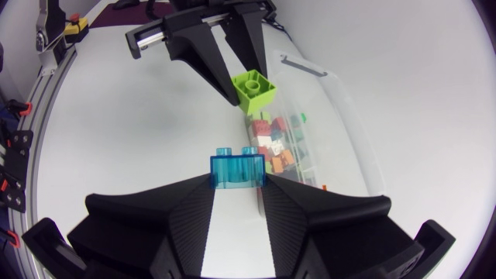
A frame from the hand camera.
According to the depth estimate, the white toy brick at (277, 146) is 10.5 in from the camera.
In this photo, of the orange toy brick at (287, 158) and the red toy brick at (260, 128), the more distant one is the red toy brick.
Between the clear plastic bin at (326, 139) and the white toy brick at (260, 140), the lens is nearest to the white toy brick.
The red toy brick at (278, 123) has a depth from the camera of 10.4 in.
